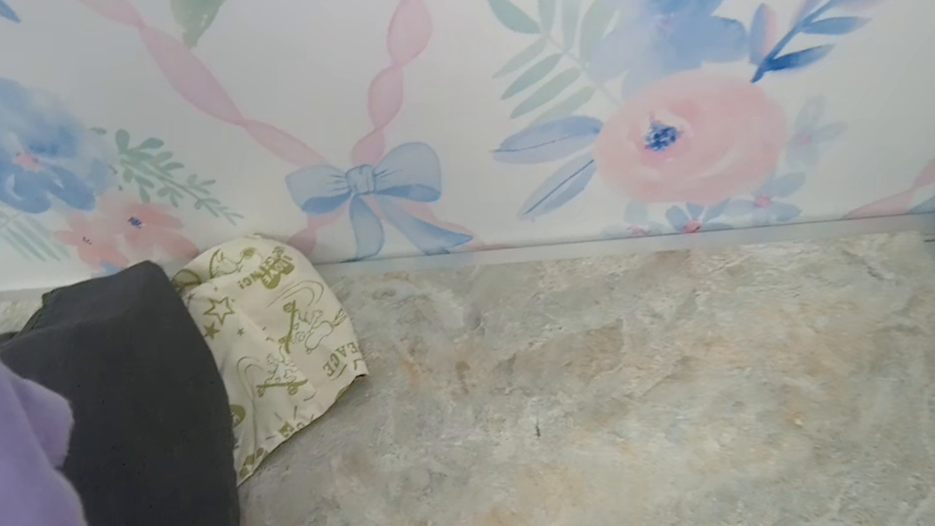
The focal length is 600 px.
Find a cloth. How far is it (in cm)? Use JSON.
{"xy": [273, 321], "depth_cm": 52.6}
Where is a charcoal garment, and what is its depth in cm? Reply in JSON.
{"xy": [113, 343], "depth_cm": 45.8}
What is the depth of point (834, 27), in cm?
40.3
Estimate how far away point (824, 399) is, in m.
0.42
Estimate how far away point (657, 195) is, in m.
0.52
